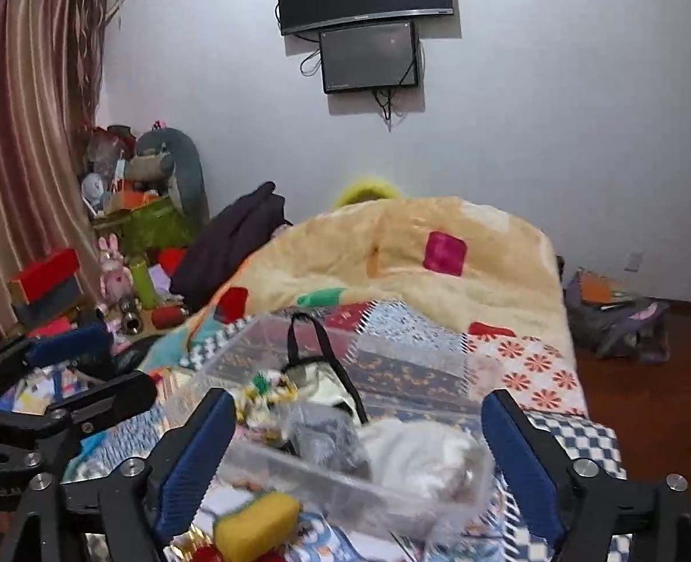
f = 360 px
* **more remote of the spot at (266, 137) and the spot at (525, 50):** spot at (266, 137)
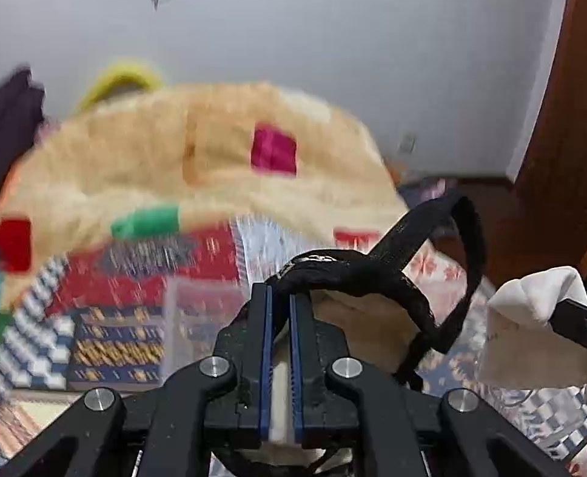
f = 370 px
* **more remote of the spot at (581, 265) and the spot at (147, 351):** spot at (581, 265)
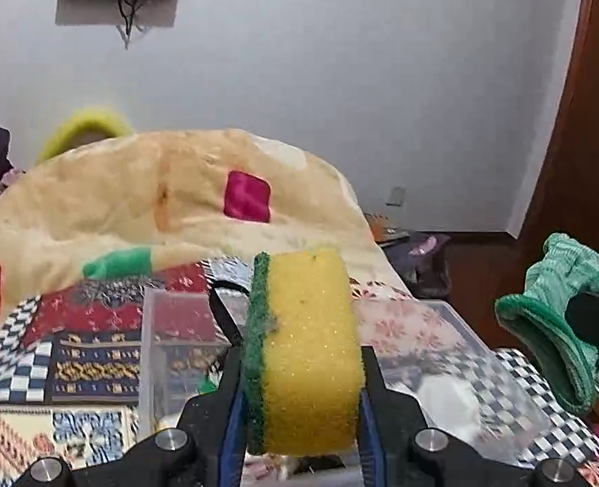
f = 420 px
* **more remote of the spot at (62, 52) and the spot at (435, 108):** spot at (435, 108)
